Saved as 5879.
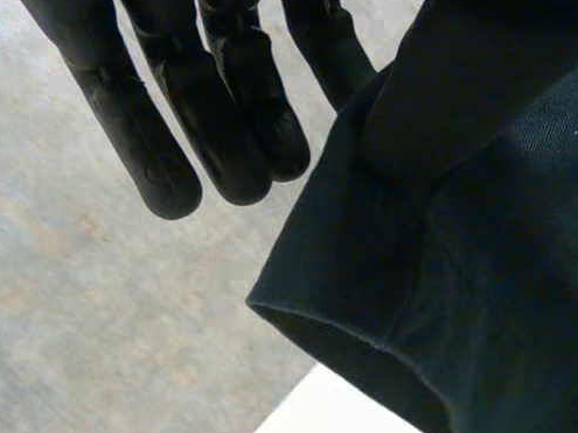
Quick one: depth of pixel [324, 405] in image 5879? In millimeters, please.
633
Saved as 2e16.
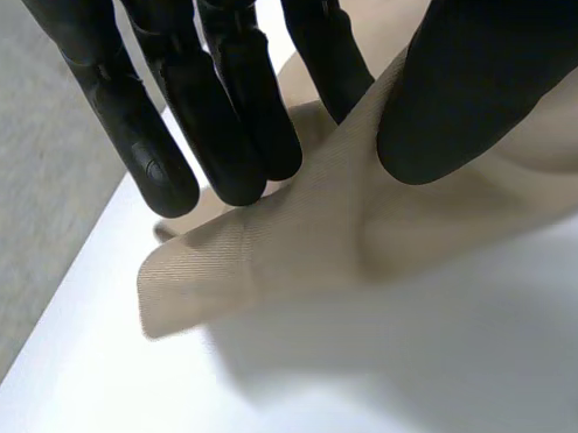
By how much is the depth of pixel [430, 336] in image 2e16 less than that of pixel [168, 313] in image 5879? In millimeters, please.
547
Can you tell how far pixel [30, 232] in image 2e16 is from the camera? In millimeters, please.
495
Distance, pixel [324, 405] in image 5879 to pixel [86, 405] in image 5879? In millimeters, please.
345
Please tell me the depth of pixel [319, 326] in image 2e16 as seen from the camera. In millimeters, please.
186
